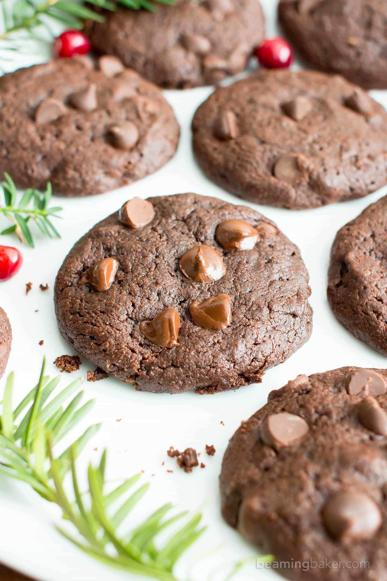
Find which of the spot at (x=377, y=73) and the chocolate cookie at (x=183, y=294) lies farther from the camera.
The spot at (x=377, y=73).
What depth would a depth sensor at the camera report for the red cranberry at (x=274, y=53)?
0.262 metres.
What distance is the chocolate chunk at (x=351, y=516) from the camera at?
0.168 metres.
What depth does the camera see the red berry at (x=70, y=44) at?
0.257 metres.
Need depth of the spot at (x=170, y=213) from the camera.
0.217 metres.
Estimate the distance from the camera to the spot at (x=70, y=337).
0.204 metres.
I'd like the distance from the camera to the spot at (x=359, y=410).
0.184 metres.
